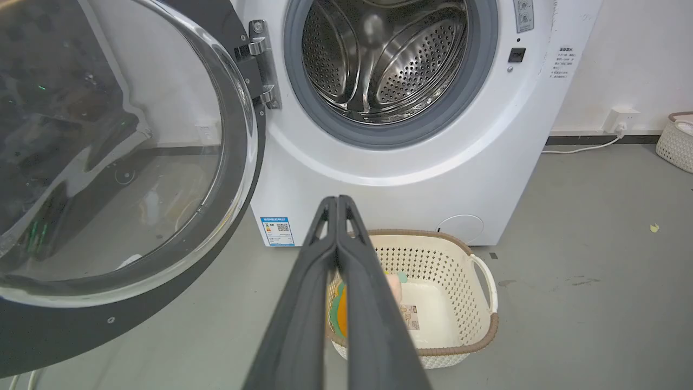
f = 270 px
distance between the white washing machine @ column 411, row 179 and point column 635, row 126 ... 113.9 centimeters
Euclidean point column 263, row 254–the cream perforated basket @ column 476, row 303 ... 53.5 centimeters
the white washing machine @ column 411, row 179 camera distance ... 55.6 centimeters
point column 263, row 254 observed depth ... 73.6 centimeters
camera-to-cream perforated basket @ column 476, row 303 distance ... 47.3 centimeters
